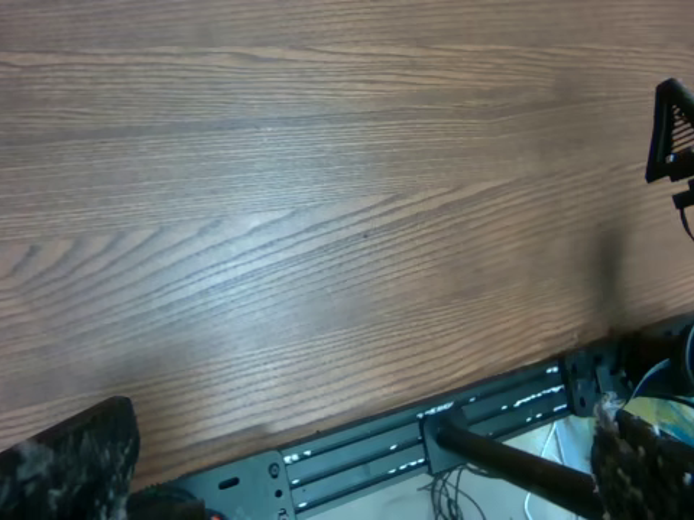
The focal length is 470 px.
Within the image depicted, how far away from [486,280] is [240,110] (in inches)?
11.89

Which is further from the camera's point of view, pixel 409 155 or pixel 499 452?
pixel 409 155

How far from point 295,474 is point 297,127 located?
1.032ft

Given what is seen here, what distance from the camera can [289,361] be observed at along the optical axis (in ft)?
1.39

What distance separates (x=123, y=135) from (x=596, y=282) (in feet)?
1.72

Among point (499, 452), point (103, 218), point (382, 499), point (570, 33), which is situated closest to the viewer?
point (499, 452)

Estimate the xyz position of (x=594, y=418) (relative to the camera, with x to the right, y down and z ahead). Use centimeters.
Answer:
(27.1, 17.3, 49.6)

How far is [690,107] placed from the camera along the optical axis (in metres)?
0.34

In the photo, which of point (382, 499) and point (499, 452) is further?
point (382, 499)

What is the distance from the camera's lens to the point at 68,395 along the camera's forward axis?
369 mm

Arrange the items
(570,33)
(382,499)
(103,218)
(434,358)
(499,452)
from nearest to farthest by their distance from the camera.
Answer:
(499,452)
(103,218)
(382,499)
(434,358)
(570,33)

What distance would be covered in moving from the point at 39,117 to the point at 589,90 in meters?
0.60

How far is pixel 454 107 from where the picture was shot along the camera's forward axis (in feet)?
1.70

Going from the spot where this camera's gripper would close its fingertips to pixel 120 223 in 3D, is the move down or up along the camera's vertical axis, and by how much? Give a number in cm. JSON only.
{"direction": "up", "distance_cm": 6.5}

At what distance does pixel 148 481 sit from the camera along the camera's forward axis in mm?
377

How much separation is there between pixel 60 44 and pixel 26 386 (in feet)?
0.92

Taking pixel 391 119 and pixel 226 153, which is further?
pixel 391 119

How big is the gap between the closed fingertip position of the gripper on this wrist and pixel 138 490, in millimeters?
330

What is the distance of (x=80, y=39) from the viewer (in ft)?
1.34

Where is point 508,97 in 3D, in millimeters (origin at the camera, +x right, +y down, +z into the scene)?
(190, -192, 543)

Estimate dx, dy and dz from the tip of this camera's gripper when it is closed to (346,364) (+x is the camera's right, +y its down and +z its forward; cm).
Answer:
(-0.4, 6.4, 34.4)

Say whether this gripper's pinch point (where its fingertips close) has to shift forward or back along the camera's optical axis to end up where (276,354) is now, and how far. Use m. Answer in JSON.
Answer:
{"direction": "forward", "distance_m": 0.327}

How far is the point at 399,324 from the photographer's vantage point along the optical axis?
461 mm

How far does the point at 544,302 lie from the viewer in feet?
1.70

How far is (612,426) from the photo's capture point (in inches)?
3.44

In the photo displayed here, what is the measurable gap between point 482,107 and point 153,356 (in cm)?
42.6

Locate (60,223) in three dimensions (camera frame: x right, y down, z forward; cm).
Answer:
(-22.9, -3.0, 38.5)
